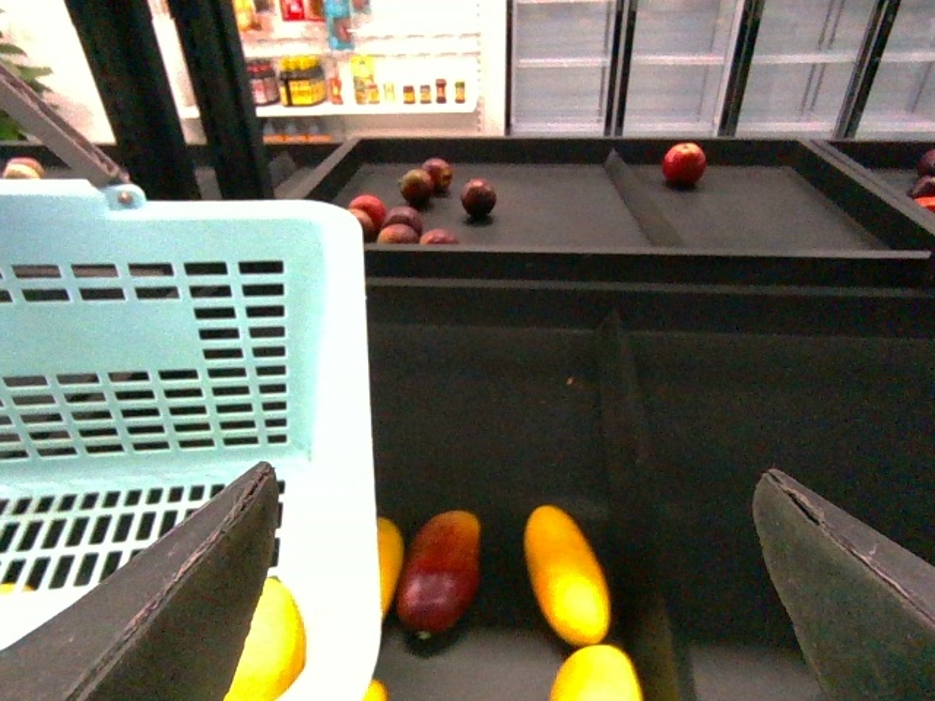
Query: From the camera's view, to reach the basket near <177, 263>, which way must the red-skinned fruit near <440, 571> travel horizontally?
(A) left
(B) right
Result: (A) left
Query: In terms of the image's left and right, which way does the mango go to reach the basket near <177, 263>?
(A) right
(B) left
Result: (B) left
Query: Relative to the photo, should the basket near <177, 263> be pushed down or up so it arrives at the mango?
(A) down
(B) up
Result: (A) down
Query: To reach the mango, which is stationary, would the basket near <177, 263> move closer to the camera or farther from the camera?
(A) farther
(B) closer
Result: (A) farther
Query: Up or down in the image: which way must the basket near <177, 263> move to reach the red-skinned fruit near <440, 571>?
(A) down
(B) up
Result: (A) down
